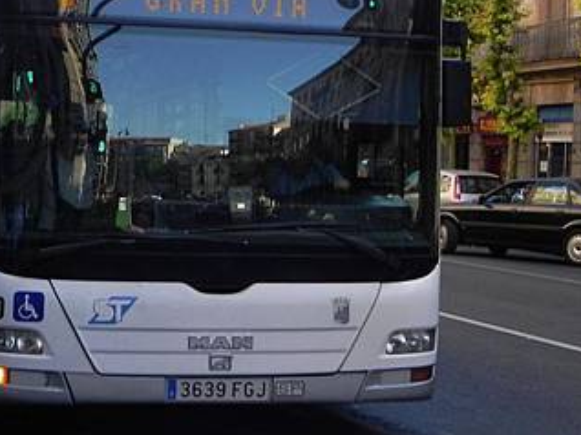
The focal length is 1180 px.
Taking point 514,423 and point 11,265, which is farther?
point 514,423

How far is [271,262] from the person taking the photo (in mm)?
6126

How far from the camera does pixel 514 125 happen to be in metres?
31.4

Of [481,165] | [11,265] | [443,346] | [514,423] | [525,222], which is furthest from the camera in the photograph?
[481,165]

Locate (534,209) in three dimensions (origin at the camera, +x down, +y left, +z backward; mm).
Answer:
(-149, -4433, -21796)

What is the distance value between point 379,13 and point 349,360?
188 cm

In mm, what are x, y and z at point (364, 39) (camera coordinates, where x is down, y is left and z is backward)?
(-964, -398, -6412)

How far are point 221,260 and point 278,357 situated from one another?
0.60m

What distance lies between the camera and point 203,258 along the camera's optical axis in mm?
6034

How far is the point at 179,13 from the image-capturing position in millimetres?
6116

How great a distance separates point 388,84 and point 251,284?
1.35m

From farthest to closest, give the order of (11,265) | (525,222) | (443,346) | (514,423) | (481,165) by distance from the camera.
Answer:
(481,165) > (525,222) > (443,346) > (514,423) > (11,265)

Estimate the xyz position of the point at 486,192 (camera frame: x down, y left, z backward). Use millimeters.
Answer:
(-503, -3995, -24337)

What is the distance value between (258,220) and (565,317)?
306 inches

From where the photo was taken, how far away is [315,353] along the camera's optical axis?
20.5 ft

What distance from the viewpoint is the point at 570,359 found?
33.5ft

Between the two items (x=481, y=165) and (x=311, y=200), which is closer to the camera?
(x=311, y=200)

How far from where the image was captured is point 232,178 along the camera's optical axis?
6.19 m

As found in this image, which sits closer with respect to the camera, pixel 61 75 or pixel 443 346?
pixel 61 75

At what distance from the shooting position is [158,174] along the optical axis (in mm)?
6059

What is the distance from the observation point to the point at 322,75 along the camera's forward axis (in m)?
6.34

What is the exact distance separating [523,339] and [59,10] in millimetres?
6713

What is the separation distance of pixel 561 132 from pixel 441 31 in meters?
29.1
